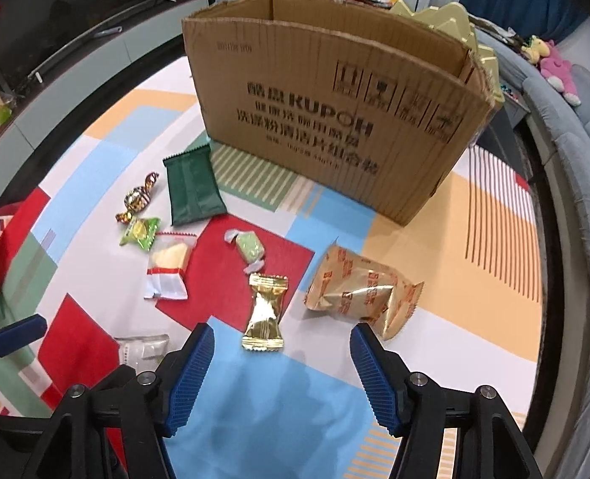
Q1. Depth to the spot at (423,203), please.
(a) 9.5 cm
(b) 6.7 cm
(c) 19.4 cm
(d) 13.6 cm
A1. c

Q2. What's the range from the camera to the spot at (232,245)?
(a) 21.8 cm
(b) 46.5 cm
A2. a

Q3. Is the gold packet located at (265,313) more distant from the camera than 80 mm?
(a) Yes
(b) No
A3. a

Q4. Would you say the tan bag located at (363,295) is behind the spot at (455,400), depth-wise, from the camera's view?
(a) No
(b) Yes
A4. b

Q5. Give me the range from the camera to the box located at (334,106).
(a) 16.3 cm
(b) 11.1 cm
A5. a

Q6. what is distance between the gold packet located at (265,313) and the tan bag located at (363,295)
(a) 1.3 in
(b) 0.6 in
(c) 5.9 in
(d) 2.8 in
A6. d

